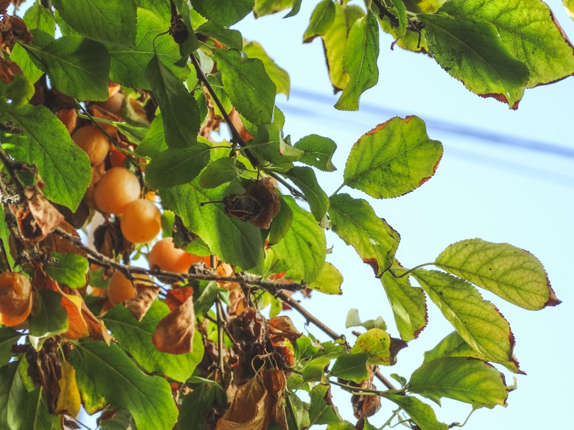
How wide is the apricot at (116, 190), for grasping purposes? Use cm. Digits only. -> 3.3
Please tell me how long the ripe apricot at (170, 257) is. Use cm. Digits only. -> 3.3
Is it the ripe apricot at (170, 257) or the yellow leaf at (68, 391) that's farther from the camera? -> ripe apricot
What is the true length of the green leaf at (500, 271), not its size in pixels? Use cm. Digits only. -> 7.0
